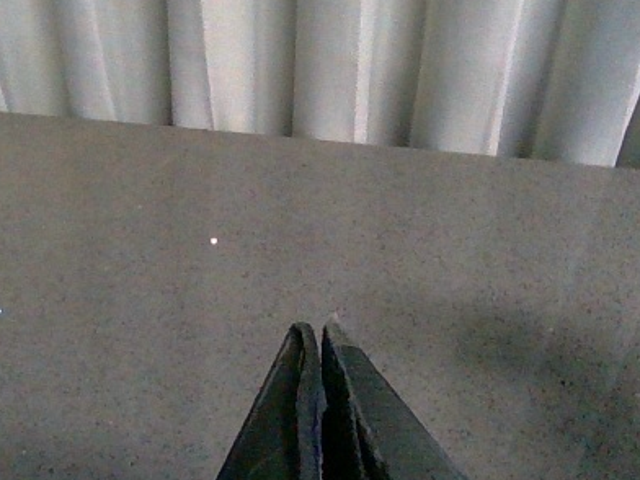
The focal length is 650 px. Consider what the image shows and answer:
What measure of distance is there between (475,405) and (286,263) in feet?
0.609

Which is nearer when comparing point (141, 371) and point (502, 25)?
point (141, 371)

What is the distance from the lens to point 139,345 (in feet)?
1.434

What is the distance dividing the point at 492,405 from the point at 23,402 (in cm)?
28.9

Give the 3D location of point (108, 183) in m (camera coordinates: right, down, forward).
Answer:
(-0.206, -0.055, 0.619)

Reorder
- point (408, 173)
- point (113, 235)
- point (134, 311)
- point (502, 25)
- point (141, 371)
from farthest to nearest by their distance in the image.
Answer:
point (408, 173) → point (502, 25) → point (113, 235) → point (134, 311) → point (141, 371)

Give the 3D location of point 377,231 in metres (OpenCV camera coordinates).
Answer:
(0.050, -0.008, 0.581)

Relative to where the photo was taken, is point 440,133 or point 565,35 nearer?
point 565,35

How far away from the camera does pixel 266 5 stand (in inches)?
25.76

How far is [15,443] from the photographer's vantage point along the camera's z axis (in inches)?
14.30

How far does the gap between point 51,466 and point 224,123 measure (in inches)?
17.32

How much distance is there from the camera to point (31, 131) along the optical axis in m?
0.706

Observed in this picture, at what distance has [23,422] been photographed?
0.377 m

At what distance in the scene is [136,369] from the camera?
419 millimetres

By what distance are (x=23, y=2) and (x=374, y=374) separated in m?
0.703

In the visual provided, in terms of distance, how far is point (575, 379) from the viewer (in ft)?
1.456

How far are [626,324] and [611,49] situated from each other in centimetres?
27.6

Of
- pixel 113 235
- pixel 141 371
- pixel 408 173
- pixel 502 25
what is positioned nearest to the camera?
pixel 141 371

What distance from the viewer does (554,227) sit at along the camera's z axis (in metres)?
0.609

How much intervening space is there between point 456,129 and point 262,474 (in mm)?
660

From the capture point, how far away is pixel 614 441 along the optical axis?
0.403 meters

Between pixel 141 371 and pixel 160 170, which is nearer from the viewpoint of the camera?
pixel 141 371

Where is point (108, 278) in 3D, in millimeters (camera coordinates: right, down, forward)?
(-165, 30, 496)
